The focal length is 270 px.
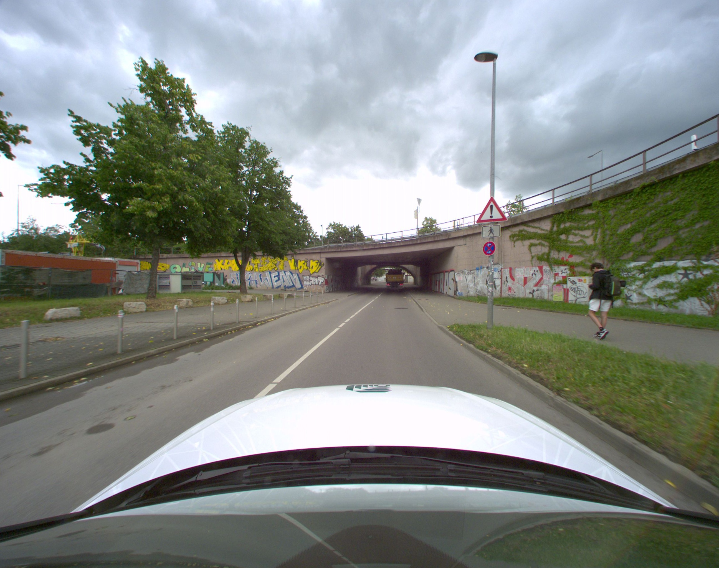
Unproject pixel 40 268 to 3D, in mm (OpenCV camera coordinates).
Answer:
(-17795, -769, 14791)

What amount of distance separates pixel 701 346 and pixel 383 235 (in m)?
26.9

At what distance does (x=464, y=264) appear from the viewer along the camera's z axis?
22.5m

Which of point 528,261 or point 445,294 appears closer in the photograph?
point 528,261

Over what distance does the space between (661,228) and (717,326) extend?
513cm

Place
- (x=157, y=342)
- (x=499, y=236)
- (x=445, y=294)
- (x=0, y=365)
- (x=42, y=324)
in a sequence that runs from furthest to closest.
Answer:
(x=445, y=294)
(x=499, y=236)
(x=42, y=324)
(x=157, y=342)
(x=0, y=365)

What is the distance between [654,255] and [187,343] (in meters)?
17.3

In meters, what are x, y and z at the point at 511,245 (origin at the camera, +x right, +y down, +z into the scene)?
(10.14, -2.55, 18.60)

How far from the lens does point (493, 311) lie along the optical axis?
1266 cm

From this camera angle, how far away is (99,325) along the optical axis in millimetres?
9551

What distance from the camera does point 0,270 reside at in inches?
490

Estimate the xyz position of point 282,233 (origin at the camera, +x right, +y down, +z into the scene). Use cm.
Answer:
(-699, -408, 2280)

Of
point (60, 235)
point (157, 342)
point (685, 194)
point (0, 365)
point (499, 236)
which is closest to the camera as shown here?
point (0, 365)

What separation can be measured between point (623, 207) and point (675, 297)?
430cm

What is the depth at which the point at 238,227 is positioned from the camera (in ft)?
60.2

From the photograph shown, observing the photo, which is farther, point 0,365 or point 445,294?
point 445,294

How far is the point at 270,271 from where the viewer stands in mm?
36828

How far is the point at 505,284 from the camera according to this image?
62.6 ft

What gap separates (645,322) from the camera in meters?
8.81

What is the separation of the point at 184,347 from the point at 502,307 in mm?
13733

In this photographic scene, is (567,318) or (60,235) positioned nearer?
(567,318)

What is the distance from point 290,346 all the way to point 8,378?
4.54 metres

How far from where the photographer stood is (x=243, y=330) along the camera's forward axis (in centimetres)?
936
